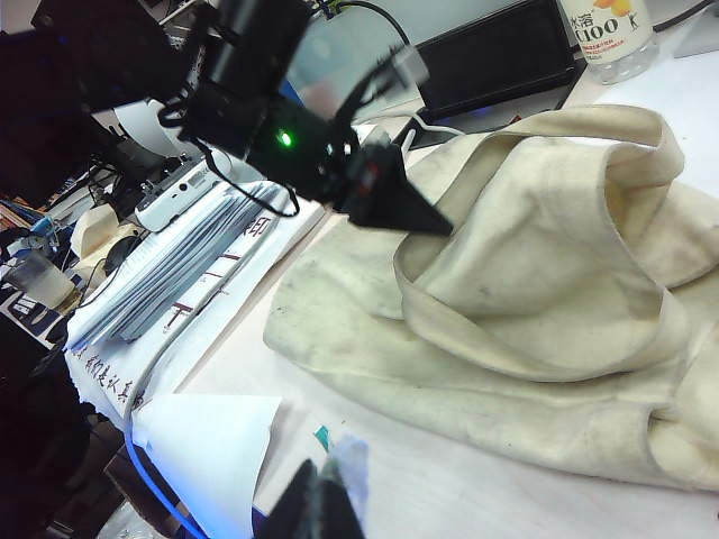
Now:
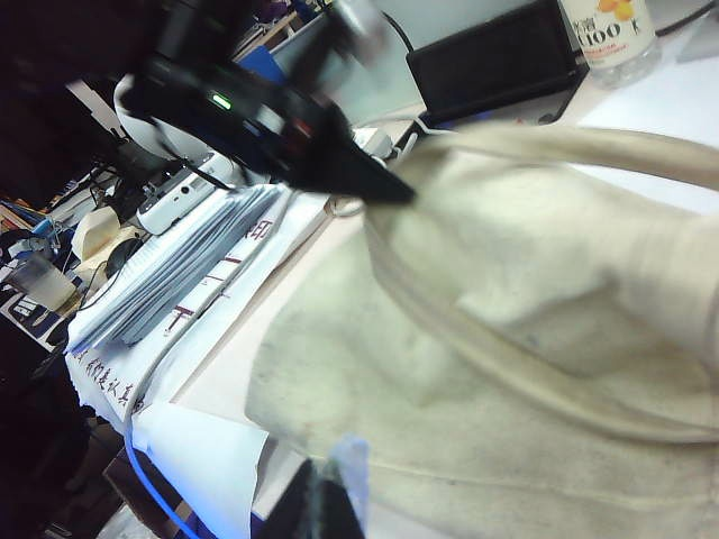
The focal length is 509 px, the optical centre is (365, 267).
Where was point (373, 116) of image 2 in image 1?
[372, 112]
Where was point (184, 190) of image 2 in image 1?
[182, 187]
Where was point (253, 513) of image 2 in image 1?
[254, 508]
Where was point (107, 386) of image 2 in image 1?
[106, 383]
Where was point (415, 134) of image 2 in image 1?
[413, 130]
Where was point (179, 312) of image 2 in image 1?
[178, 309]
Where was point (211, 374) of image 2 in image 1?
[211, 370]
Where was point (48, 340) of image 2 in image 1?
[48, 338]
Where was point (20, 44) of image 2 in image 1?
moved
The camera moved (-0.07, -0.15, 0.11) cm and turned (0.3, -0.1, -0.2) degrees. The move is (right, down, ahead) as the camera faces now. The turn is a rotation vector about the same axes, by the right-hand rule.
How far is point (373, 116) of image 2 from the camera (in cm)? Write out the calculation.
Match in image 1: (372, 112)
Lens distortion: small
Corrected for the turn = (372, 112) rotated by (-0.3, 0.1, 0.2) degrees = (373, 115)
Shift in y = 115 - 116 = -1 px, too small to triangulate
Depth ≈ 92.0 cm
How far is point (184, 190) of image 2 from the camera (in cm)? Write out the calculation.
Match in image 1: (182, 187)
Lens distortion: small
Corrected for the turn = (182, 187) rotated by (-0.3, 0.1, 0.2) degrees = (183, 189)
Shift in x = 183 - 184 = -1 px, too small to triangulate
Depth ≈ 81.3 cm
